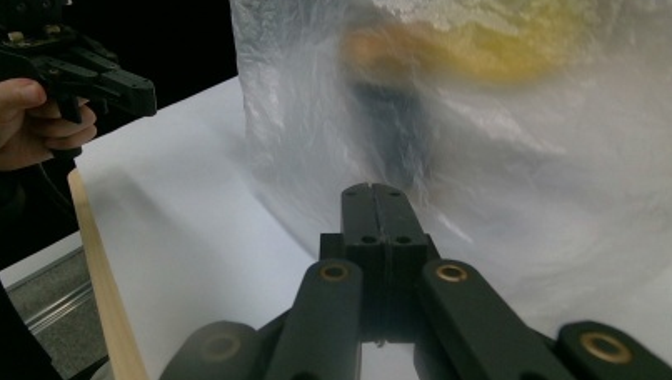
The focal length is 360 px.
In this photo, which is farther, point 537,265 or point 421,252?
point 537,265

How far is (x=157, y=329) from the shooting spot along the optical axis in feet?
0.802

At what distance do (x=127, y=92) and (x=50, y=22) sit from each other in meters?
0.099

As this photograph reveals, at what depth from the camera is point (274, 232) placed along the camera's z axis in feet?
0.961

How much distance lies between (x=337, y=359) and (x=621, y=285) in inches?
8.62

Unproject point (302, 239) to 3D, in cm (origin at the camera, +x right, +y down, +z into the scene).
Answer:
(-2.6, 3.8, 27.9)

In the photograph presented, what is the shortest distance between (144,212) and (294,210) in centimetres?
16.1

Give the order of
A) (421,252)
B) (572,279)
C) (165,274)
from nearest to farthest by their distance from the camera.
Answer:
(421,252) < (572,279) < (165,274)

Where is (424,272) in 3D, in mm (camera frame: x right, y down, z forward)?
(17, 16, 71)

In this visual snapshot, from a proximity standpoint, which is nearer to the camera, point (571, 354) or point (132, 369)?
point (571, 354)

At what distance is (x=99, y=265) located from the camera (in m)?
0.312

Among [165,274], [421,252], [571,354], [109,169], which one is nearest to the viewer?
[571,354]

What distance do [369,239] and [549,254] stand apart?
7.09 inches

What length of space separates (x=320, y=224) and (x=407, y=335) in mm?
206

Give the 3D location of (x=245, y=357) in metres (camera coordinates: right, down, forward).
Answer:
(-0.013, 0.025, 0.053)

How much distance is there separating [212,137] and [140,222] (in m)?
0.144

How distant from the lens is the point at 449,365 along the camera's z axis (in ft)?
0.198

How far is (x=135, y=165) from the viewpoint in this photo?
16.98 inches

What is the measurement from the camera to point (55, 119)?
0.985 feet

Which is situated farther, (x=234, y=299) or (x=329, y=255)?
(x=234, y=299)

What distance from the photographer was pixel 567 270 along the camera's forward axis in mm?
209

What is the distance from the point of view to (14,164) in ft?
1.042

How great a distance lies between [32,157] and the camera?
0.320 m
